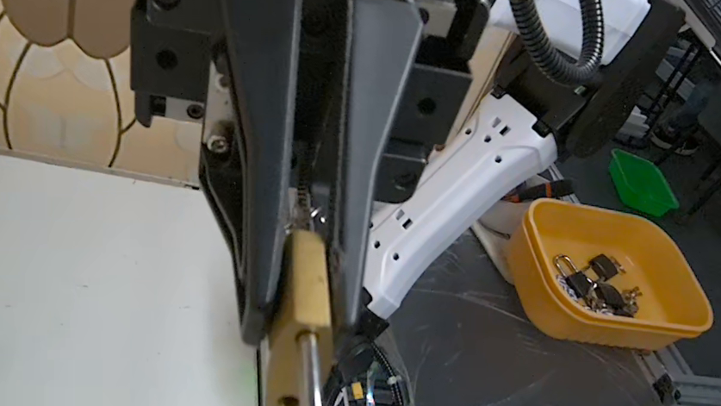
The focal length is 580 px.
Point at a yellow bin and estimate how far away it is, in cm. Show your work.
Location: (574, 231)
Opposite edges: (508, 259), (706, 297)
Span in pixels = √((706 − 508)² + (297 − 259)²) = 202 px
Physical span ≈ 25.6 cm
Distance = focal length × physical span / span in pixels = 580 × 25.6 / 202 = 73.5 cm
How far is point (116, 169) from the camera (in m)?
0.800
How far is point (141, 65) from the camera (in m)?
0.171
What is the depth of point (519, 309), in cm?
74.1
